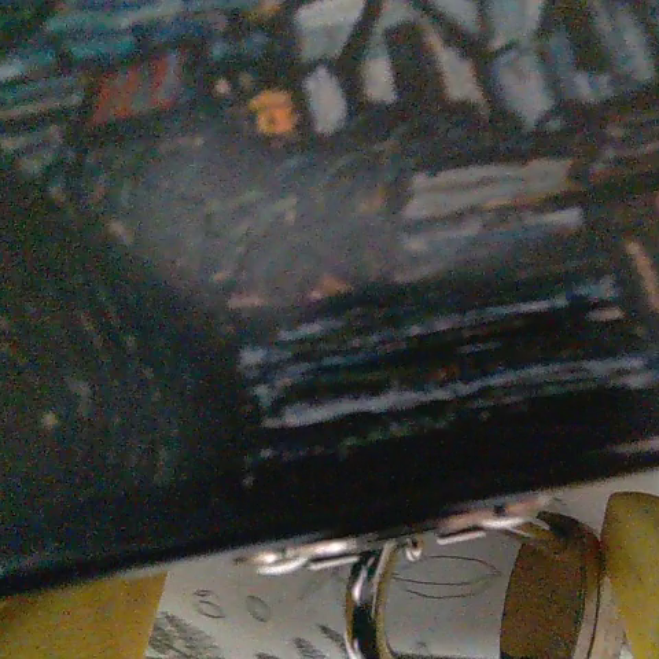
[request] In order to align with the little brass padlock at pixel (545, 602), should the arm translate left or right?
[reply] For alignment with the little brass padlock at pixel (545, 602), the direction of travel is right.
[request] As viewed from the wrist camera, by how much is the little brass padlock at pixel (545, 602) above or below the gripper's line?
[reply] In the end effector frame, the vertical misalignment between the approach axis and the little brass padlock at pixel (545, 602) is 0.8 inches down.
